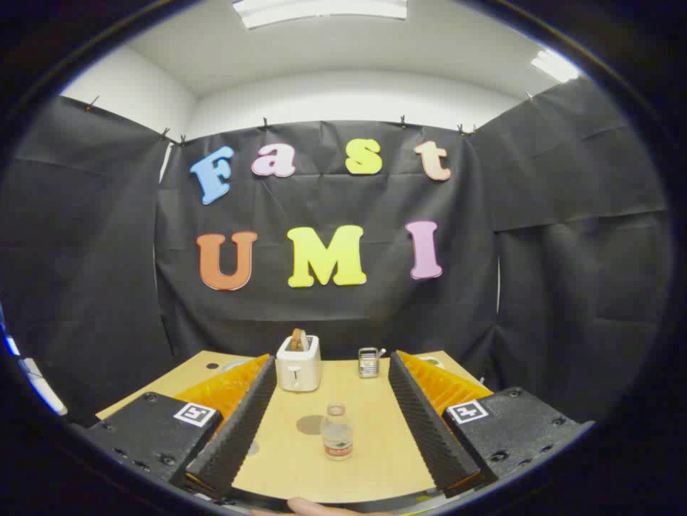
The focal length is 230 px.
Input: Let me know the depth of the surface at (236,279).
Output: ~101.9cm
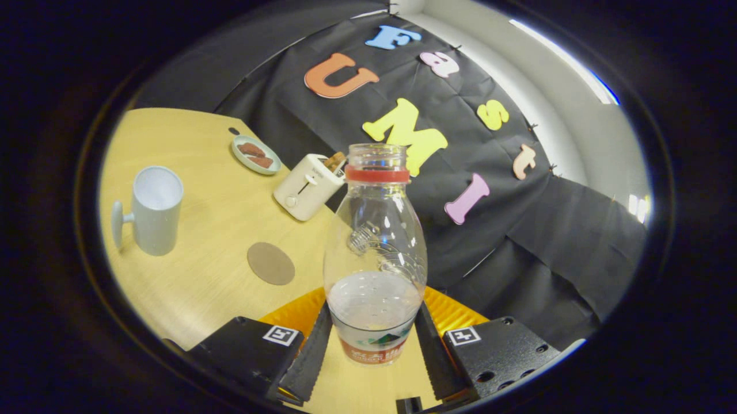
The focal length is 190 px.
Input: Let me know the depth of the surface at (433,202).
Output: ~87.1cm
